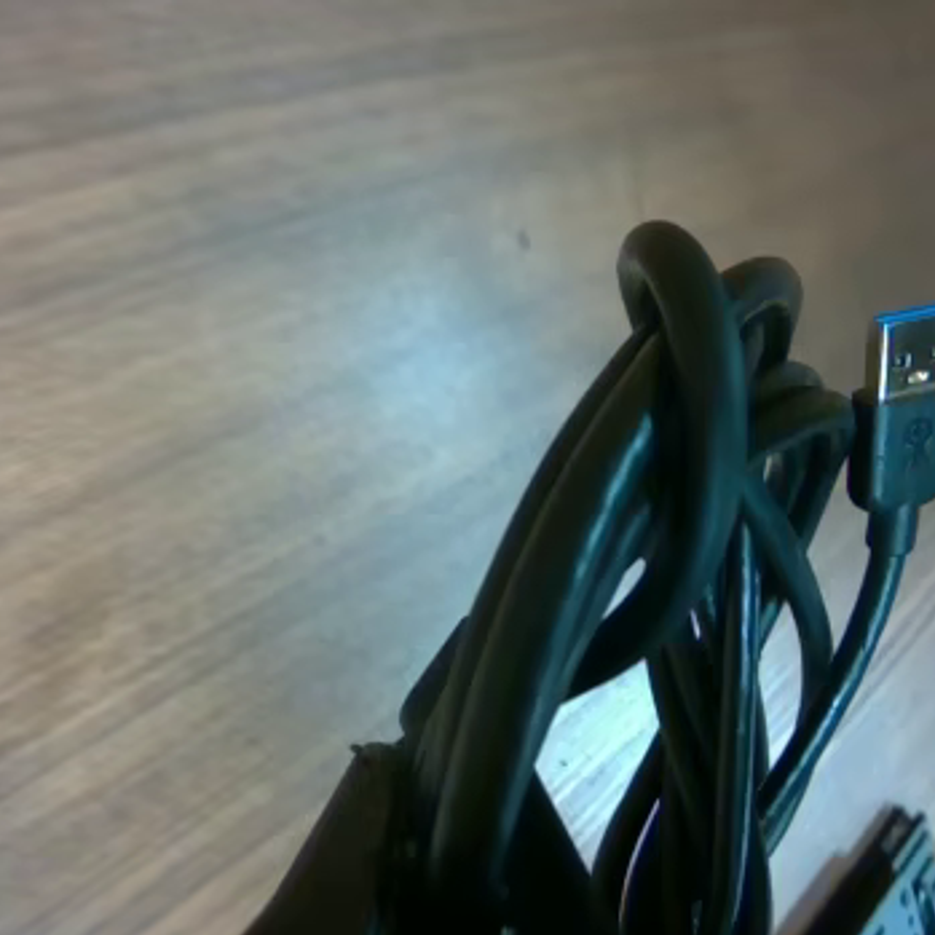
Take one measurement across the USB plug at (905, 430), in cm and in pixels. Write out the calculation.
True size: about 3.9 cm
Edges: (900, 553), (910, 310)
Size in pixels = sqrt((910 - 900)^2 + (553 - 310)^2) = 243 px
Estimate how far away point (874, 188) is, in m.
0.54
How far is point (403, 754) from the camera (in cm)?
8.9
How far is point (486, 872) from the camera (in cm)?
7.1
